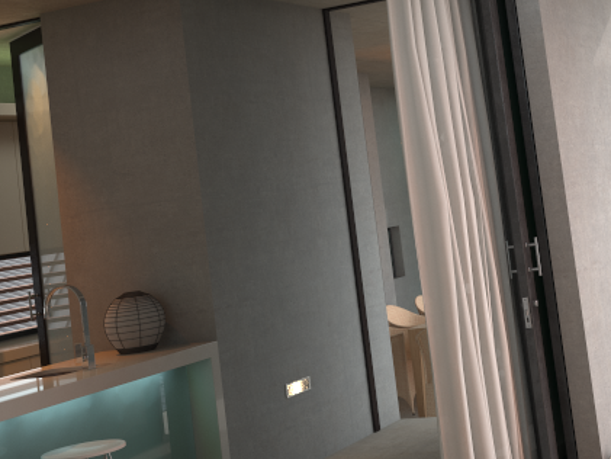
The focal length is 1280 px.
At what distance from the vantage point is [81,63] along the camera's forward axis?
782 centimetres

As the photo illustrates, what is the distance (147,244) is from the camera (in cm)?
768

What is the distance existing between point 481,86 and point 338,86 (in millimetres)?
2674

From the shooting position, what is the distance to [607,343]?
675 centimetres

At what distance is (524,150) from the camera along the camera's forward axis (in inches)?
261

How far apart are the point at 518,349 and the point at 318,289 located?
2223 millimetres

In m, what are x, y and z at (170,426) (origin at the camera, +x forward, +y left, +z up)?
(7.33, 0.72, -1.05)

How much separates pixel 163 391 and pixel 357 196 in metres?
2.46

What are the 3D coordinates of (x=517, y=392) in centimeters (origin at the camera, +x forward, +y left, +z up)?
(654, -107, -82)

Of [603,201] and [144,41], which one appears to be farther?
[144,41]

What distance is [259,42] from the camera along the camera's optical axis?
8198 mm

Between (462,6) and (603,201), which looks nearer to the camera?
(462,6)

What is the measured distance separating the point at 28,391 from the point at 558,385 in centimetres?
256

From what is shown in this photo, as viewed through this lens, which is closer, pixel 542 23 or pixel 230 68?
pixel 542 23

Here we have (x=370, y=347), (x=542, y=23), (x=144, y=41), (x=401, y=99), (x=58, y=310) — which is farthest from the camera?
(x=370, y=347)

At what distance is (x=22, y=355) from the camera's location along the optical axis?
913 centimetres

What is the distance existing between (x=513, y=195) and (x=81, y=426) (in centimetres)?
242

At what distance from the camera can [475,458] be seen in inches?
237

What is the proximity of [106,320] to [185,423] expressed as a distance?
719mm

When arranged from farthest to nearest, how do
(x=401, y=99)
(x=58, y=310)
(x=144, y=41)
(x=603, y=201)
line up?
(x=58, y=310)
(x=144, y=41)
(x=603, y=201)
(x=401, y=99)

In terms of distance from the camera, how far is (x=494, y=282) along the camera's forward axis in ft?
20.9

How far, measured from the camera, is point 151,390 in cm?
721

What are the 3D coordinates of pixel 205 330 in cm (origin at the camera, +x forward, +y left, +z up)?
(752, 55, -56)
